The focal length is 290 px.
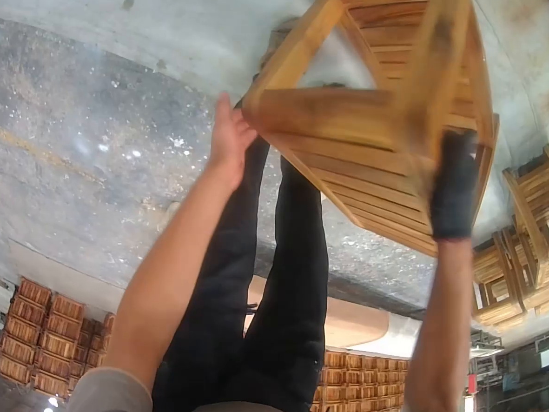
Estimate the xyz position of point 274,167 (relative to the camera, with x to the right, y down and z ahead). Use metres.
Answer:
(-0.001, -0.146, 1.097)

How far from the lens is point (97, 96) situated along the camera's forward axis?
816mm

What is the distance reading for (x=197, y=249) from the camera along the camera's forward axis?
0.36m

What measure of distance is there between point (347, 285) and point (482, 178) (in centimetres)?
154.8

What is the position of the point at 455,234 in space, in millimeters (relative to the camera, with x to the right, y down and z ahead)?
(202, 29, 273)

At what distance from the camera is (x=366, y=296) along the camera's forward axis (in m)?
2.11

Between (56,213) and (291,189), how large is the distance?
1.66 metres

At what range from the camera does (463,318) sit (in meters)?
0.26

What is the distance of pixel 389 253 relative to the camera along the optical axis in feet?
5.16

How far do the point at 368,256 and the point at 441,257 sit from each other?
1.40 metres

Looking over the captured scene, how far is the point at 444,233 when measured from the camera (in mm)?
279

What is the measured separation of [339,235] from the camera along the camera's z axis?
145.5 centimetres

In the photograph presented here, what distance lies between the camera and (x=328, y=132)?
34.2cm

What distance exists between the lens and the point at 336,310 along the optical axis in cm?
157.5

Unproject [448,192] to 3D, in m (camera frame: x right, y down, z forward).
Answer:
(0.179, -0.016, 0.256)

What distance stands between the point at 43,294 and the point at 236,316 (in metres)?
4.31

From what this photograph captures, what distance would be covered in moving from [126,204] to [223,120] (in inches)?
45.78
